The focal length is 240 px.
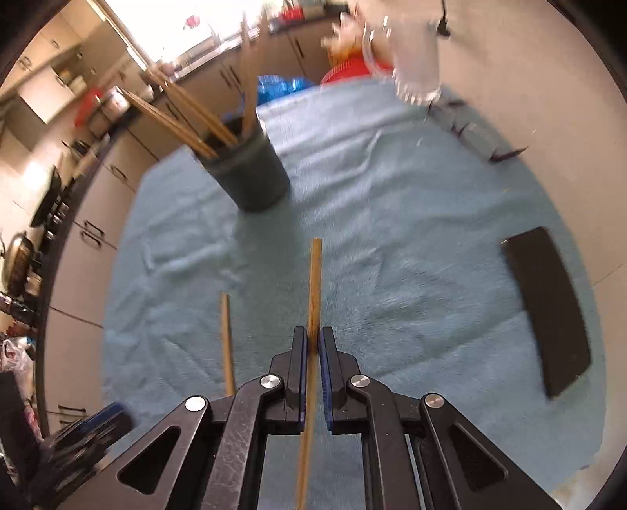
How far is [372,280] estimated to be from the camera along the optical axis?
0.21m

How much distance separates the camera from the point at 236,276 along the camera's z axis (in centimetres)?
25.7

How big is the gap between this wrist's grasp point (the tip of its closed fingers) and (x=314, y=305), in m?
0.02

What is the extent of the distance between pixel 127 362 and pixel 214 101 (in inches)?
53.89

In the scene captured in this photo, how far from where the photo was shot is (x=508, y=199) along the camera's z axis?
193 millimetres

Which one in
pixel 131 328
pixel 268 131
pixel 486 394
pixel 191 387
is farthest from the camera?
pixel 268 131

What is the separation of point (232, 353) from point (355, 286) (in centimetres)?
13.7

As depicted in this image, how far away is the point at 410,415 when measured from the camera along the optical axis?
60 mm

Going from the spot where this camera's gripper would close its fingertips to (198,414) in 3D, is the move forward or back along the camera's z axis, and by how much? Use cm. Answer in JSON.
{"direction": "back", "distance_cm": 7.3}

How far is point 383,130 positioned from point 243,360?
0.33m

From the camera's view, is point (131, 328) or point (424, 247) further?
point (131, 328)

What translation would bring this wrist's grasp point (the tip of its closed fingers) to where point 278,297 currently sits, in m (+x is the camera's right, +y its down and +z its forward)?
(-0.032, -0.011, 0.103)

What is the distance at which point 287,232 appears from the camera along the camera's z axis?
0.851 ft

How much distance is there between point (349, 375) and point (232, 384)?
0.17 metres

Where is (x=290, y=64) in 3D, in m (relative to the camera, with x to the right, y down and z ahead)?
(-0.100, -1.093, 0.925)

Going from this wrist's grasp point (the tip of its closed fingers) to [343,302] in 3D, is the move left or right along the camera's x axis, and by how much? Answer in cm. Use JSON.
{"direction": "right", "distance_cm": 2.9}

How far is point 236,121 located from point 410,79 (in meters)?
0.28

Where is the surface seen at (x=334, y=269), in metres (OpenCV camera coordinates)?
(0.024, -0.001, 0.226)

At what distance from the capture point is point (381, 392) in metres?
0.07

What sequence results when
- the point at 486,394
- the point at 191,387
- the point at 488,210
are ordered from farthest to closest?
the point at 191,387 → the point at 488,210 → the point at 486,394

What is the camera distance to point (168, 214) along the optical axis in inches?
13.94

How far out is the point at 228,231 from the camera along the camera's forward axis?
11.32 inches

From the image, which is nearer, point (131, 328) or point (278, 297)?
point (278, 297)

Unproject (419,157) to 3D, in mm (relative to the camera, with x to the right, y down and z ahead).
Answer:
(134, -139, 248)

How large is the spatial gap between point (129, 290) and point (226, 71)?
4.049 feet

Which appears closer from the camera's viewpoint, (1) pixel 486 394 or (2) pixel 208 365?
(1) pixel 486 394

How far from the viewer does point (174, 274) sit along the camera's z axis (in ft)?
0.95
